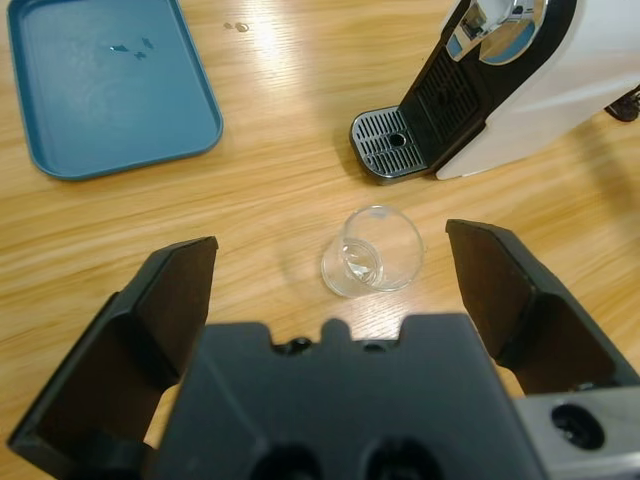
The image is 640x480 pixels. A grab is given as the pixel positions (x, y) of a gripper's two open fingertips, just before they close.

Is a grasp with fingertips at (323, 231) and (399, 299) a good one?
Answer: Yes

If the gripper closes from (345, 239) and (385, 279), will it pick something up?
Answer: No

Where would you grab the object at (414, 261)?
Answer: [[348, 209], [405, 293]]

